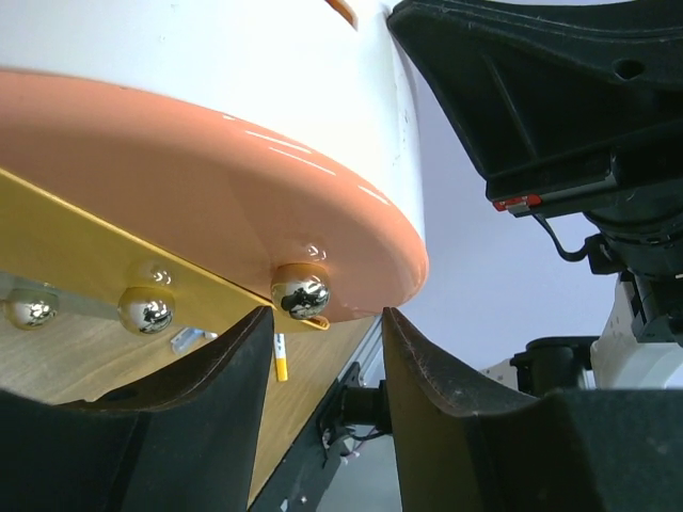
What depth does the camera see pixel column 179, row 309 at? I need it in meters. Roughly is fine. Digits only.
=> 0.20
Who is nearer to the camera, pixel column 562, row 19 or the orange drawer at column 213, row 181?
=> orange drawer at column 213, row 181
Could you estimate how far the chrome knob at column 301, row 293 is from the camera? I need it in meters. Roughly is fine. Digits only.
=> 0.15
